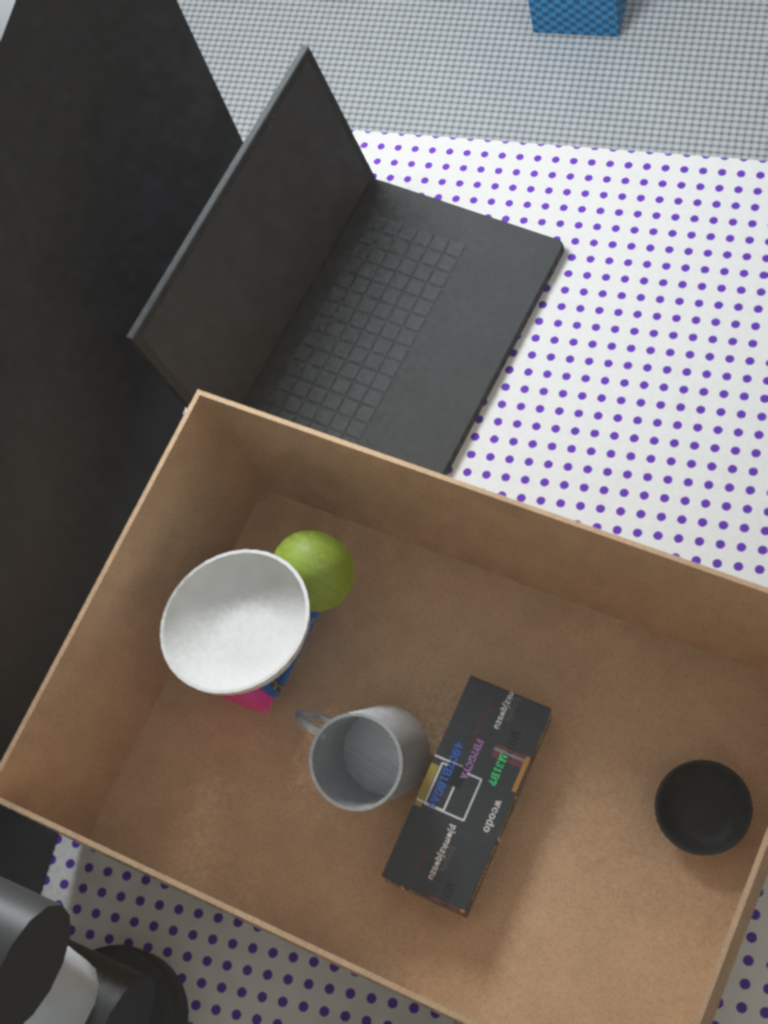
Can you tell whether the bowl located at (235, 622) is broader than 0.19 feet?
yes

check: width of the box < 0.4 feet?
yes

